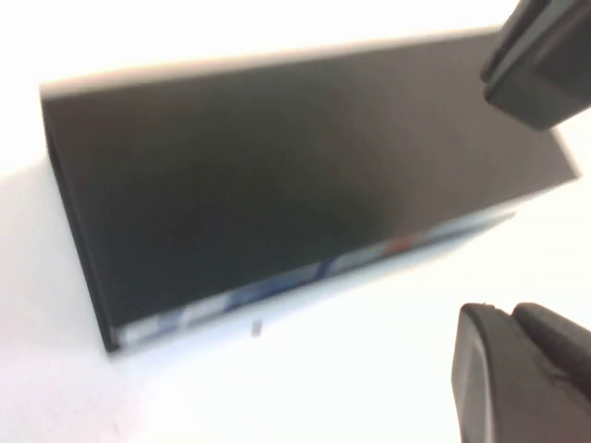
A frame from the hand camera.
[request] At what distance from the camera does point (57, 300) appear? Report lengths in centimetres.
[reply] 19.5
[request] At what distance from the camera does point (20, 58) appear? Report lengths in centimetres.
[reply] 21.6
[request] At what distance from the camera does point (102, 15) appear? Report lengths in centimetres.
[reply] 23.3
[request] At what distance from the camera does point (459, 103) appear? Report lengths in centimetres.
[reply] 20.9
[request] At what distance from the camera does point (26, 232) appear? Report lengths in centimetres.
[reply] 19.9
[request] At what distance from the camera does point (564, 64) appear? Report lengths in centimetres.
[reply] 12.9
